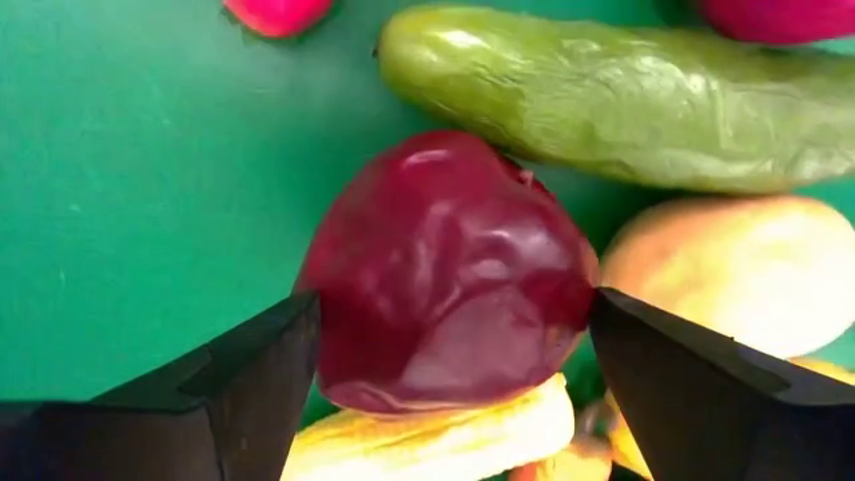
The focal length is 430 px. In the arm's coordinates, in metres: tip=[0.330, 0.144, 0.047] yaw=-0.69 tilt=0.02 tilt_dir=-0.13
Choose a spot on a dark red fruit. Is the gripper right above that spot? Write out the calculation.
Dark red fruit: at (448, 294)
Spot straight below the gripper: (466, 312)
Error right in the picture ≈ -0.006 m
Error up in the picture ≈ 0.014 m
Picture right, in the arm's axes = (cos(yaw), sin(yaw)) = (cos(-0.69), sin(-0.69)) = (0.771, -0.637)
Picture up, in the arm's axes = (-sin(yaw), cos(yaw)) = (0.637, 0.771)
Move = error right × picture right + error up × picture up = -0.006 × (0.771, -0.637) + 0.014 × (0.637, 0.771) = (0.004, 0.015) m
Target = tip + move = (0.330, 0.144) + (0.004, 0.015) = (0.334, 0.159) m
Distance to move = √(0.004² + 0.015²) = 0.016 m
Lined up (within 0.02 m)? 0.016 < 0.02, so yes
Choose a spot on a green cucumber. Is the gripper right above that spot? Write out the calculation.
Green cucumber: at (615, 100)
Spot straight below the gripper: (466, 312)
Error right in the picture ≈ 0.039 m
Error up in the picture ≈ 0.050 m
Picture right, in the arm's axes = (cos(yaw), sin(yaw)) = (cos(-0.69), sin(-0.69)) = (0.771, -0.637)
Picture up, in the arm's axes = (-sin(yaw), cos(yaw)) = (0.637, 0.771)
Move = error right × picture right + error up × picture up = 0.039 × (0.771, -0.637) + 0.050 × (0.637, 0.771) = (0.062, 0.014) m
Target = tip + move = (0.330, 0.144) + (0.062, 0.014) = (0.392, 0.158) m
Distance to move = √(0.062² + 0.014²) = 0.064 m
Lined up (within 0.02 m)? 0.064 ≥ 0.02, so no
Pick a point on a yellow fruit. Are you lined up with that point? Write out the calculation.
Yellow fruit: at (428, 434)
Spot straight below the gripper: (466, 312)
Error right in the picture ≈ -0.010 m
Error up in the picture ≈ -0.062 m
Picture right, in the arm's axes = (cos(yaw), sin(yaw)) = (cos(-0.69), sin(-0.69)) = (0.771, -0.637)
Picture up, in the arm's axes = (-sin(yaw), cos(yaw)) = (0.637, 0.771)
Move = error right × picture right + error up × picture up = -0.010 × (0.771, -0.637) + (-0.062) × (0.637, 0.771) = (-0.047, -0.041) m
Target = tip + move = (0.330, 0.144) + (-0.047, -0.041) = (0.283, 0.103) m
Distance to move = √((-0.047)² + (-0.041)²) = 0.062 m
Lined up (within 0.02 m)? 0.062 ≥ 0.02, so no
